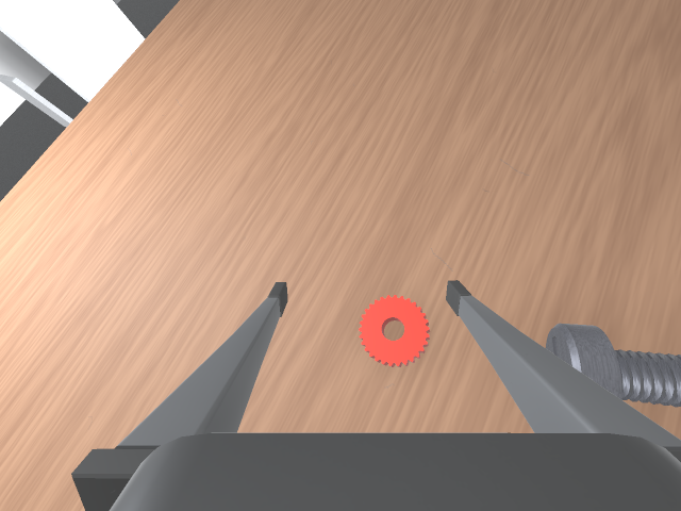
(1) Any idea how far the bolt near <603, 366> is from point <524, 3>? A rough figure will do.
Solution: roughly 290 mm
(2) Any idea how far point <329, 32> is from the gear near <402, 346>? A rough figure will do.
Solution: roughly 325 mm
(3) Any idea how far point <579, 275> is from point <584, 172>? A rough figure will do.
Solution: roughly 66 mm
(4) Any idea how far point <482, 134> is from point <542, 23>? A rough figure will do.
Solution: roughly 114 mm
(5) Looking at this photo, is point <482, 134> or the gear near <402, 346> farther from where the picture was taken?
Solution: point <482, 134>
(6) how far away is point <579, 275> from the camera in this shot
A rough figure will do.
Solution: roughly 160 mm
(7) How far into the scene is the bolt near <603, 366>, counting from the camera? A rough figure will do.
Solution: roughly 112 mm
